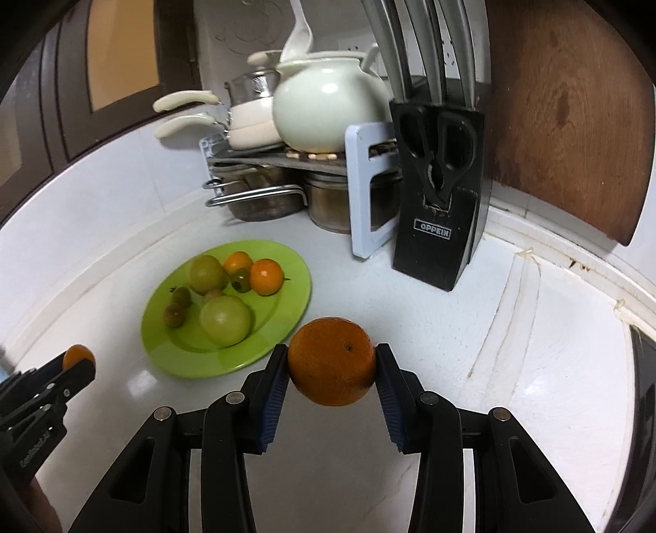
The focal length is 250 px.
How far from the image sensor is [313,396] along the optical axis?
99 millimetres

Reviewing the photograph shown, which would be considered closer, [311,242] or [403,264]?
[403,264]

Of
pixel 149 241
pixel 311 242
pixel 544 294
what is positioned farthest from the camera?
pixel 149 241

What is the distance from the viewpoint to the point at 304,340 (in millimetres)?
105

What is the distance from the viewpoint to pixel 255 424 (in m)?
0.07

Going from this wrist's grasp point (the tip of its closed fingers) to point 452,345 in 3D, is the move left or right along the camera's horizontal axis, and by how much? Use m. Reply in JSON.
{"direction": "right", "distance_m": 0.113}

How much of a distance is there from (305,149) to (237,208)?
0.21 meters

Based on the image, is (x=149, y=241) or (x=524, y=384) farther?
(x=149, y=241)

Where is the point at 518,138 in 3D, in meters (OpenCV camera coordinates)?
(0.247, -0.191, 0.227)

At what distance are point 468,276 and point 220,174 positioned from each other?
1.368 ft

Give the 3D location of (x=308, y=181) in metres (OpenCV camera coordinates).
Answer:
(-0.036, -0.148, 0.352)

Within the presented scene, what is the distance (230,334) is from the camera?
0.701ft

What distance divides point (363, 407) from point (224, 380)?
128 millimetres

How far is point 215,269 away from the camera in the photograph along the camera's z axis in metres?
0.28

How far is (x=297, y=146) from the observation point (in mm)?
281

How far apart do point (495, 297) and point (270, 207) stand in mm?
375

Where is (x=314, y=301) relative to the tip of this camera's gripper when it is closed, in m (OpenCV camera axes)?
(-0.020, -0.015, 0.149)

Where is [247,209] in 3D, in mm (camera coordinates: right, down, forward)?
(-151, -129, 421)

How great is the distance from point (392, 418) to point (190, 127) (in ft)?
1.93

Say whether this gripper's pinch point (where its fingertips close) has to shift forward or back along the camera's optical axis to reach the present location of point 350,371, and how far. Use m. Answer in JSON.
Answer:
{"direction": "back", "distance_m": 0.033}

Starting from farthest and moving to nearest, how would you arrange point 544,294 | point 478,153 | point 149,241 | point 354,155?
point 149,241 → point 544,294 → point 354,155 → point 478,153

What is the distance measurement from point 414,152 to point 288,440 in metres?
0.27

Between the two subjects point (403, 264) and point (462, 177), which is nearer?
point (462, 177)

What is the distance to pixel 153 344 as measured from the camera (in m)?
0.22

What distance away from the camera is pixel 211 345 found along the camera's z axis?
9.24 inches

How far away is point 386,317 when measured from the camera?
25.2 centimetres

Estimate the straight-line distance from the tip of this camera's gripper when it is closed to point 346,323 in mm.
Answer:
24
